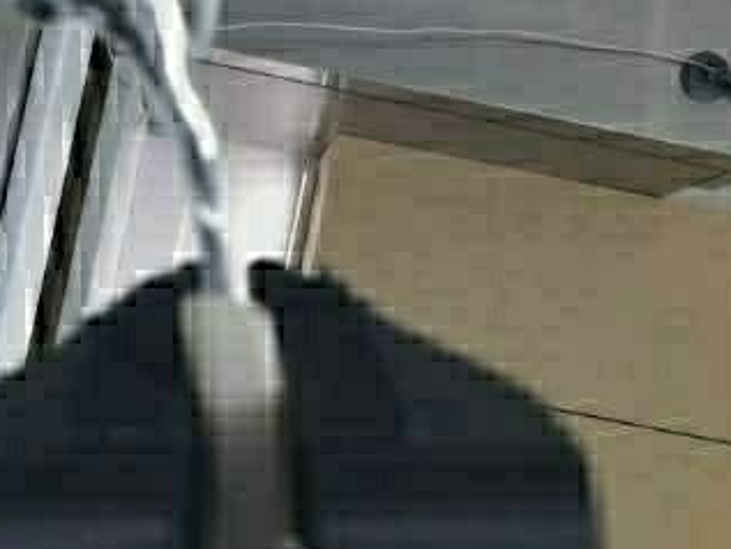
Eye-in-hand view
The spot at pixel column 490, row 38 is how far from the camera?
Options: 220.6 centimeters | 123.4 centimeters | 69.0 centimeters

220.6 centimeters

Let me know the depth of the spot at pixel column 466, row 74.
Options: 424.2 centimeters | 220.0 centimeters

220.0 centimeters

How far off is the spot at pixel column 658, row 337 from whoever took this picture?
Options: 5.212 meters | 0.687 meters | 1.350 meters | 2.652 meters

2.652 meters

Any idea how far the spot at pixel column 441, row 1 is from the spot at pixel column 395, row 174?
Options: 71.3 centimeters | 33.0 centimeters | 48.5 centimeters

48.5 centimeters

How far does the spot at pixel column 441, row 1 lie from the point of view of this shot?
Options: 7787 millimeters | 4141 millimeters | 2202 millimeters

2202 millimeters

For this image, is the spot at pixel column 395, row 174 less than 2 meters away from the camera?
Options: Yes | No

No

